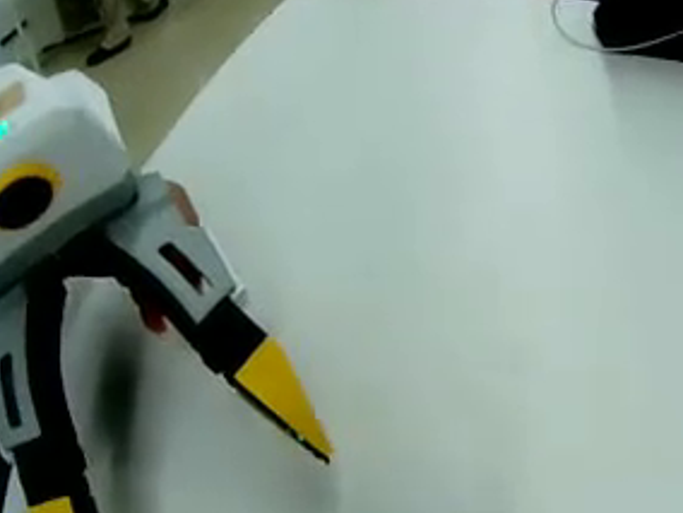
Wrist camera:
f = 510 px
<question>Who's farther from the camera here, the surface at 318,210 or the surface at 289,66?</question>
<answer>surface at 289,66</answer>
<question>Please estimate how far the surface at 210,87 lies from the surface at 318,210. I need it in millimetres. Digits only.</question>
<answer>215</answer>
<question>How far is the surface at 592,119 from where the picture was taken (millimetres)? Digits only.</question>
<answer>328</answer>
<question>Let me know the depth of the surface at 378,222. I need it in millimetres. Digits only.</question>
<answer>289</answer>
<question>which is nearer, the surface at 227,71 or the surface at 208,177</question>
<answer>surface at 208,177</answer>
